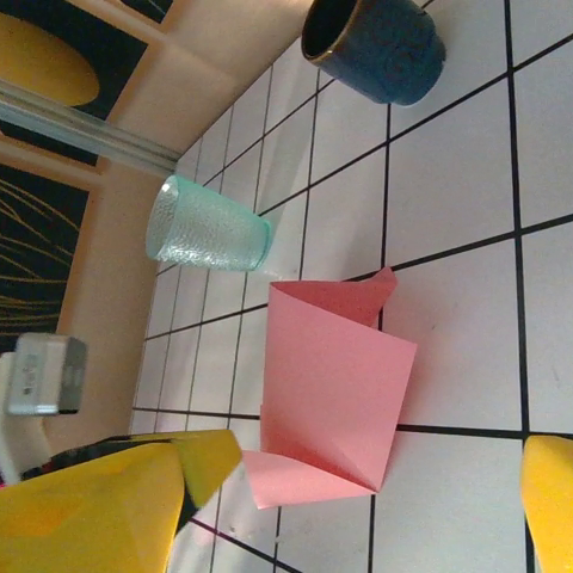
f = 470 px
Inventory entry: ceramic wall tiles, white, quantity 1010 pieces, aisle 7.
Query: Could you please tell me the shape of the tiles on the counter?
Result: Square
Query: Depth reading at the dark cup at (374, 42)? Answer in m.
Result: 0.280 m
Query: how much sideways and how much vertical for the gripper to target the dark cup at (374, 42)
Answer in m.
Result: 0.019 m right; 0.081 m up
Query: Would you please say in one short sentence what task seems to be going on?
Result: The gripper seems to be approaching a folded sheet on the counter, perhaps to pick it up or fold it.
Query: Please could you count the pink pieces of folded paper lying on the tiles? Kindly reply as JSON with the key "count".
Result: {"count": 1}
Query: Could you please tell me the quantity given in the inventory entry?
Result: 1010 pieces
